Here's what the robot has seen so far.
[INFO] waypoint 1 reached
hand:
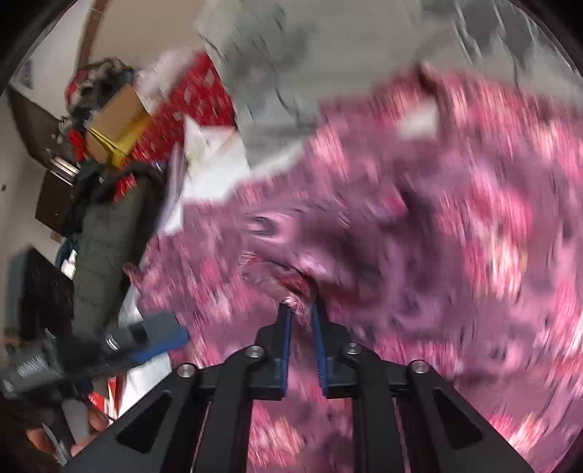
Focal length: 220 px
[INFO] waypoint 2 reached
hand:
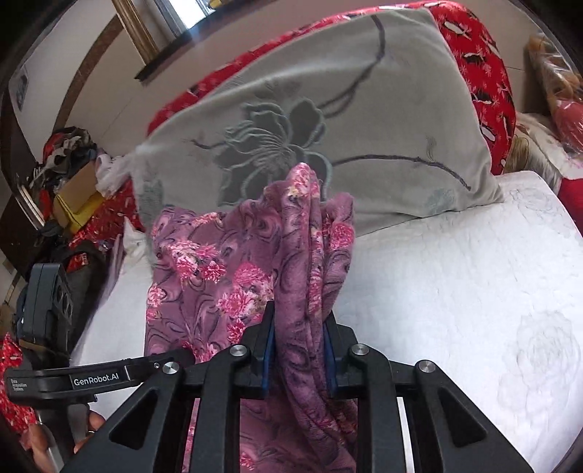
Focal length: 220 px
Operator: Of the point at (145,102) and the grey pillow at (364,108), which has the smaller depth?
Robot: the grey pillow at (364,108)
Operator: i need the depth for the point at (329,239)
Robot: about 114 mm
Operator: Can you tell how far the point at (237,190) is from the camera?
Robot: about 267 mm
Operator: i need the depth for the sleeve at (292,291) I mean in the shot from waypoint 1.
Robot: about 111 mm
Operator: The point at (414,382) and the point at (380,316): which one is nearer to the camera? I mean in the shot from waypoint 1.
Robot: the point at (414,382)
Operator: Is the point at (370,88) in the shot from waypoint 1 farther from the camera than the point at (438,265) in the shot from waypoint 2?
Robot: no
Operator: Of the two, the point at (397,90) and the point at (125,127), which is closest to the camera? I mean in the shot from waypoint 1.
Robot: the point at (397,90)
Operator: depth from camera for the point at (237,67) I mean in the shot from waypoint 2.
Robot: about 240 mm
